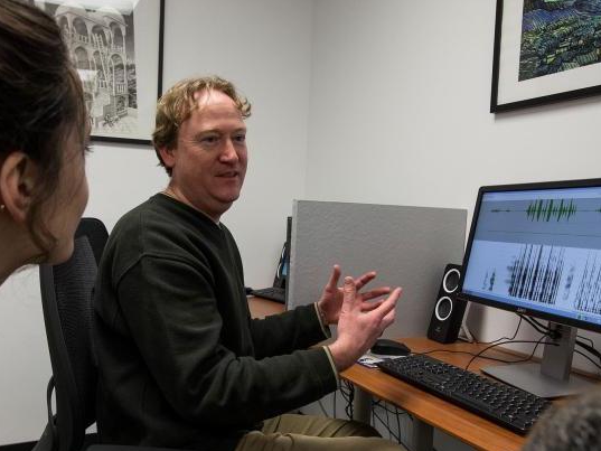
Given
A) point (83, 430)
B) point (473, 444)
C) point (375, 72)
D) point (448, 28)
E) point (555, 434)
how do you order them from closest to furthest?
point (555, 434) → point (473, 444) → point (83, 430) → point (448, 28) → point (375, 72)

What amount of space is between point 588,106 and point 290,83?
1.58 meters

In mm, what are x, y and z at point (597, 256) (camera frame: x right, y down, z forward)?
(648, 69, 1312)

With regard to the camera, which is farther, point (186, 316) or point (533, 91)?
point (533, 91)

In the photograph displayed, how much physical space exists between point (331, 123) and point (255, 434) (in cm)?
183

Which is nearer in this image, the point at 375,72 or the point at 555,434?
the point at 555,434

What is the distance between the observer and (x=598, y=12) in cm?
160

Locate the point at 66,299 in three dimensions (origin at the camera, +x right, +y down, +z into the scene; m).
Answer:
(-0.52, 0.17, 1.27)

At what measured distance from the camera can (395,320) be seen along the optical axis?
183cm

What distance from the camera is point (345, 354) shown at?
1257 mm

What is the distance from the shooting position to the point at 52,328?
3.82 feet

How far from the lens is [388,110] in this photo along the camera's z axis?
2.38m

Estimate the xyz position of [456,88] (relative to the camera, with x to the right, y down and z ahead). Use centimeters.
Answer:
(54, -47, 206)

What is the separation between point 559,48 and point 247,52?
1.52m

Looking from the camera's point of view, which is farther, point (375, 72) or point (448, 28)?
point (375, 72)

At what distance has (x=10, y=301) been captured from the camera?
2.41 meters

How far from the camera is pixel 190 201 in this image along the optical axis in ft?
4.83

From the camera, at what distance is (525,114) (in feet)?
5.97

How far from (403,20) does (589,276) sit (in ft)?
4.48

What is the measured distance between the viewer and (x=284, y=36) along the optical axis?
2906 mm

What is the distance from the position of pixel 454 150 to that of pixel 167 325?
1.32m

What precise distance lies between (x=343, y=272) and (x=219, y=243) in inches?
18.0

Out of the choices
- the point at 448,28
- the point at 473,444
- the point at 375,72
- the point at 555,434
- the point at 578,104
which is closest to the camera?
the point at 555,434
